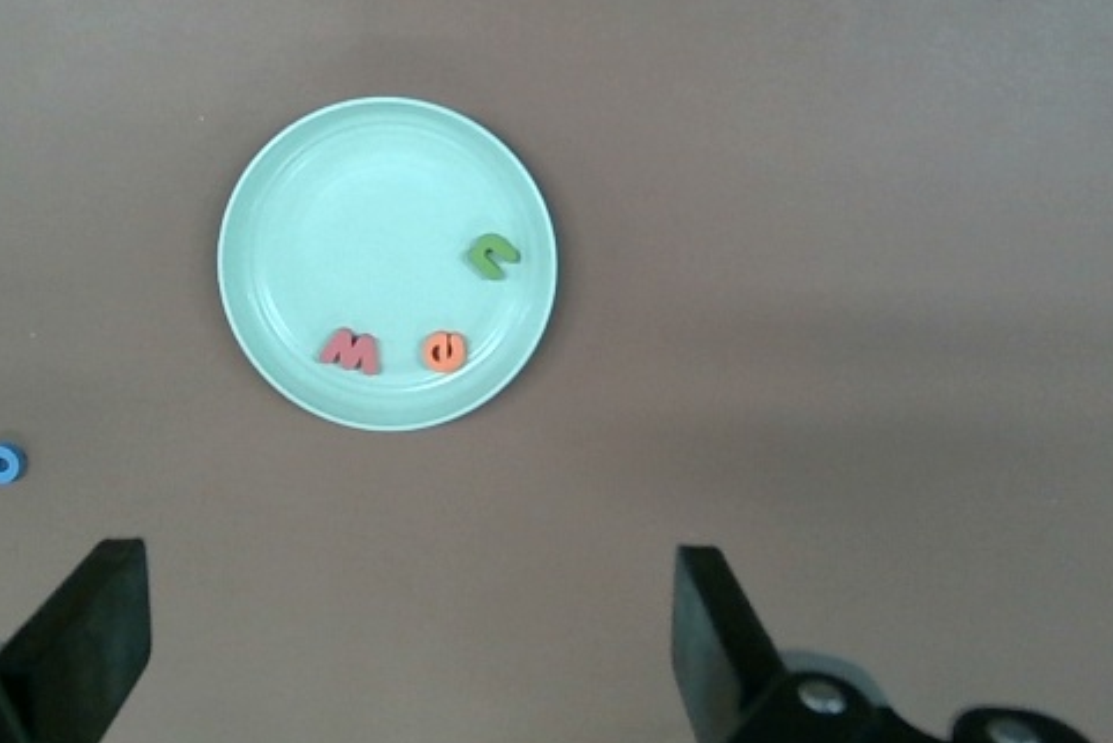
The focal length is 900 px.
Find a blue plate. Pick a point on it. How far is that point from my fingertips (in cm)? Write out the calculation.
Where the fingertips would meet: pixel (418, 565), depth ≈ 16.4 cm
Blue plate: pixel (357, 214), depth ≈ 53.8 cm
Forward = object depth - fingertip depth = 53.8 - 16.4 = 37.4 cm
Right of the fingertips ≈ -6.1 cm
Down from the fingertips ≈ -7.5 cm
Distance = √(forward² + right² + down²) = √(37.4² + (-6.1)² + (-7.5)²) = 38.6 cm
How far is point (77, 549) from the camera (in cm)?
58.2
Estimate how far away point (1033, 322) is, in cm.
54.4
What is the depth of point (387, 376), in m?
0.551
